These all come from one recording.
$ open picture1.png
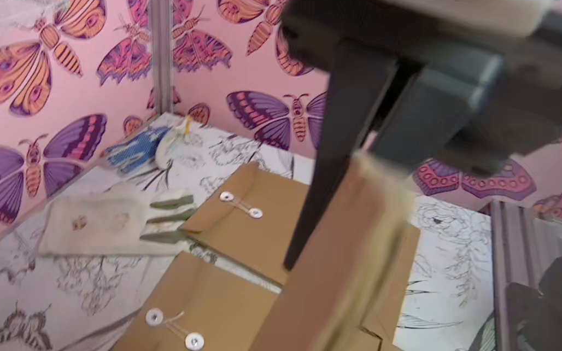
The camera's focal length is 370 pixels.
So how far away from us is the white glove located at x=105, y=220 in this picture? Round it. ~58 cm
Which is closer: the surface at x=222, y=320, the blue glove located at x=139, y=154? the surface at x=222, y=320
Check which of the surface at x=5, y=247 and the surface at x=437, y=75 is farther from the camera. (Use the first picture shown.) the surface at x=5, y=247
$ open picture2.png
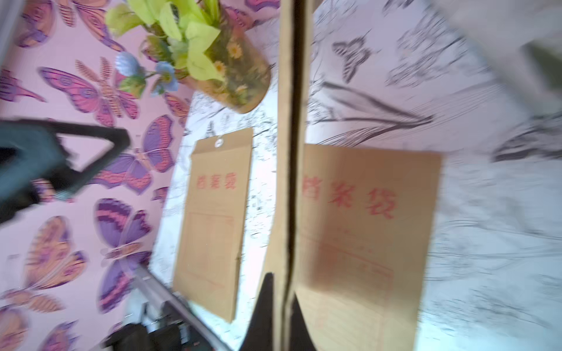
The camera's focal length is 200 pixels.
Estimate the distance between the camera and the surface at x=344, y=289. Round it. ~29 cm
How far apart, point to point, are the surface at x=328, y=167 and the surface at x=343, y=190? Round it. ~5 cm
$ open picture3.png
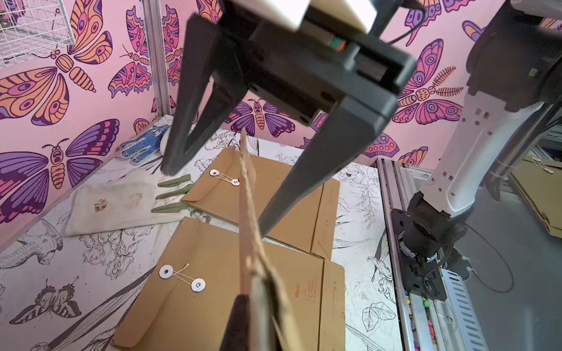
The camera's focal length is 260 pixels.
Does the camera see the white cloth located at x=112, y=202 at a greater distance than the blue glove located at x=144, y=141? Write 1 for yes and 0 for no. 0
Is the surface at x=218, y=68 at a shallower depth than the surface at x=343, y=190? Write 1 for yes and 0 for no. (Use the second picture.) 0
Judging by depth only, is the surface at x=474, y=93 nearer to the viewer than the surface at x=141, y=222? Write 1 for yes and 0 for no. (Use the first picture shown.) 1
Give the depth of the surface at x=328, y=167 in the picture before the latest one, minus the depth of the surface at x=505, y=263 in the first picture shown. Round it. -34 cm
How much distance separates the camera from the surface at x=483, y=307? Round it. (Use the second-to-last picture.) ~21 cm
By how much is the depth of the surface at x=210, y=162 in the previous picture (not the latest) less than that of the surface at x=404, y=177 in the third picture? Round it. 25 cm
